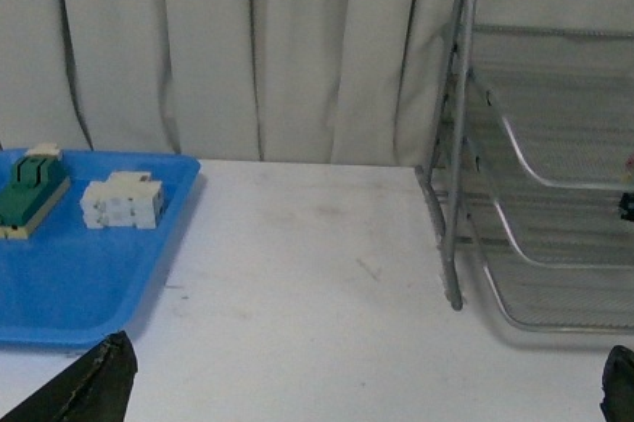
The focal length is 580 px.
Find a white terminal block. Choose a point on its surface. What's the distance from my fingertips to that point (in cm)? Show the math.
Where the fingertips would meet: at (357, 340), depth ≈ 10.2 cm
White terminal block: at (128, 199), depth ≈ 60.1 cm
Ahead = object depth - fingertip depth = 60.1 - 10.2 = 49.9 cm
Right of the fingertips ≈ -19.4 cm
Down from the fingertips ≈ -4.2 cm
Straight-line distance = sqrt(ahead^2 + right^2 + down^2) = sqrt(49.9^2 + (-19.4)^2 + (-4.2)^2) = 53.7 cm
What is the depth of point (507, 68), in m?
0.665
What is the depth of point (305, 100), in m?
0.707
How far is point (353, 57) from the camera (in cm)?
65.9
